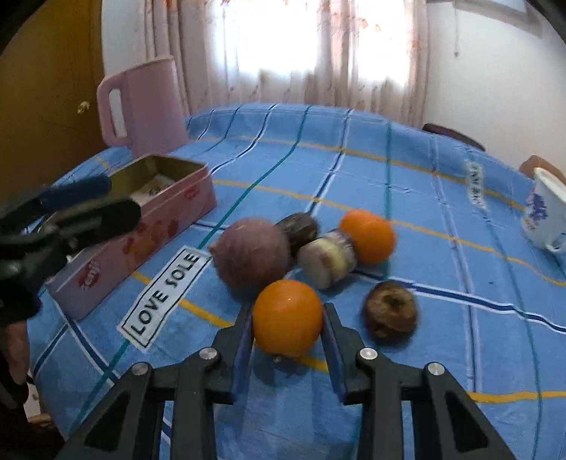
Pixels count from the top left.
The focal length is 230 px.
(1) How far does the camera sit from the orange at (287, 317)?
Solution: It's roughly 9.7 centimeters from the lens.
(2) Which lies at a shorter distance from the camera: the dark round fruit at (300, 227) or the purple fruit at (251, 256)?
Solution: The purple fruit is closer.
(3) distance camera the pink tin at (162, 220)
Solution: About 19.1 centimeters.
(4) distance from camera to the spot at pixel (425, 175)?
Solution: Close to 29.7 centimeters.
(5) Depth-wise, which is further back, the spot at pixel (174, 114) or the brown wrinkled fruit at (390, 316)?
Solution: Probably the spot at pixel (174, 114).
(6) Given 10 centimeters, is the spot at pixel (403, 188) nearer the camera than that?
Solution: no
